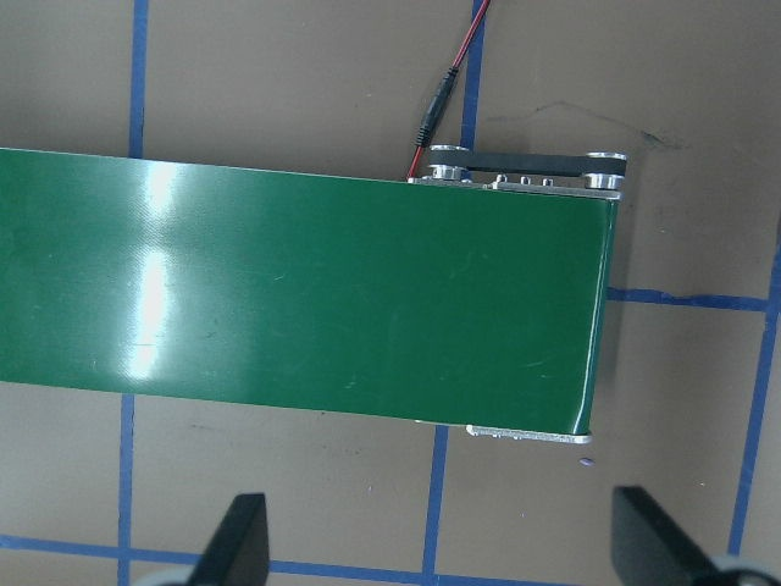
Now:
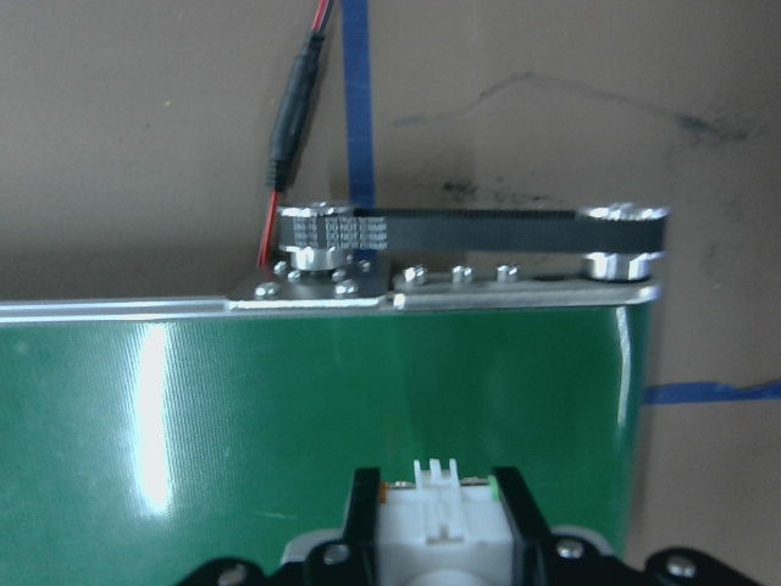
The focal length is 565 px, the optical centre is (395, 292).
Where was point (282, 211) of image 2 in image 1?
[431, 148]
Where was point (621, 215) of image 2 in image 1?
[605, 155]
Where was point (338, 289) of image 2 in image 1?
[463, 181]
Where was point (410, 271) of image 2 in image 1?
[499, 176]
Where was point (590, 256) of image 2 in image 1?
[588, 175]
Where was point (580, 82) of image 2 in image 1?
[590, 108]
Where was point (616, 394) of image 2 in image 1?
[599, 250]
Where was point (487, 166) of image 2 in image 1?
[536, 148]
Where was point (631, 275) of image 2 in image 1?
[609, 186]
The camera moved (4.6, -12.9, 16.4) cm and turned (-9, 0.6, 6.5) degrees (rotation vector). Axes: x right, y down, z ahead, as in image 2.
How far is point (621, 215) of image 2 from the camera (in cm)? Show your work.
Match in image 1: (605, 155)
Lens distortion: small
Without the rotation = (605, 155) rotated by (9, -0.6, -6.5) degrees = (587, 33)
Parallax in y = 33 − 215 = -182 px
Pixels from centre = 33 − 292 = -259 px
Depth = (focal length × move down − pixels from centre × move ahead) / parallax = (565 × (-12.9) − (-259) × 16.4) / (-182) = (-7288.5 − (-4247.6)) / (-182) = -3040.9 / (-182) = 16.7 cm
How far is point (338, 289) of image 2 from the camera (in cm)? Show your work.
Match in image 1: (463, 181)
Lens distortion: small
Without the rotation = (463, 181) rotated by (9, -0.6, -6.5) degrees = (441, 78)
Parallax in y = 78 − 289 = -211 px
Pixels from centre = 78 − 292 = -214 px
Depth = (focal length × move down − pixels from centre × move ahead) / parallax = (565 × (-12.9) − (-214) × 16.4) / (-211) = (-7288.5 − (-3509.6)) / (-211) = -3778.9 / (-211) = 17.9 cm
